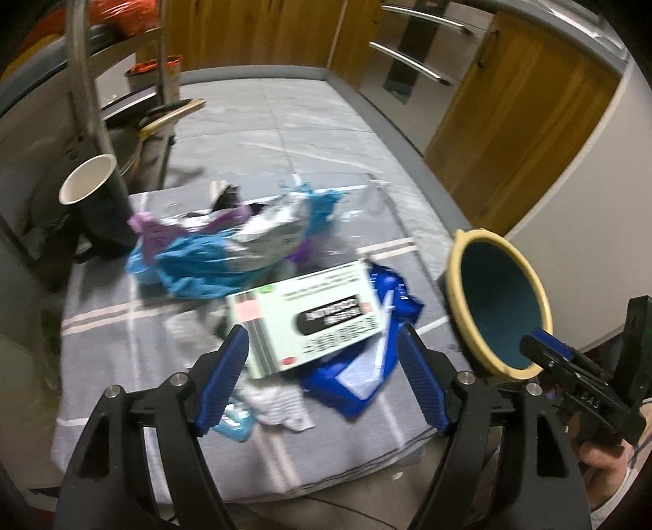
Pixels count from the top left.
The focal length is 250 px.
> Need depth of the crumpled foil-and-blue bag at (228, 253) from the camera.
18.2 centimetres
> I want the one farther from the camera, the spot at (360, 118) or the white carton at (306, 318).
The spot at (360, 118)
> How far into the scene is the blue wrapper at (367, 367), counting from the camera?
21.5 centimetres
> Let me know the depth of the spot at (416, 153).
80.5 centimetres
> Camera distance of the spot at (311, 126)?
94.1 centimetres
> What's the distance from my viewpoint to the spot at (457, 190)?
67.1 centimetres
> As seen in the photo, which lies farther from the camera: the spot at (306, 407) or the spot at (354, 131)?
The spot at (354, 131)
